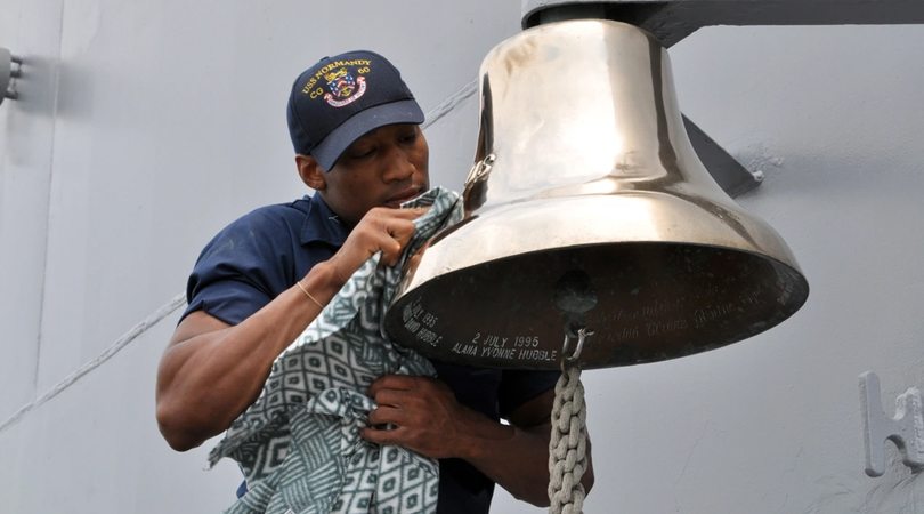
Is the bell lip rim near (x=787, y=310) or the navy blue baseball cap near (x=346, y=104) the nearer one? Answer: The bell lip rim.
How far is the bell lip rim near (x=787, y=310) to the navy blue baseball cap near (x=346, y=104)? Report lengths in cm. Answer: 80 centimeters.
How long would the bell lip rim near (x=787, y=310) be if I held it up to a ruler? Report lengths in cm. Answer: 49 centimeters.
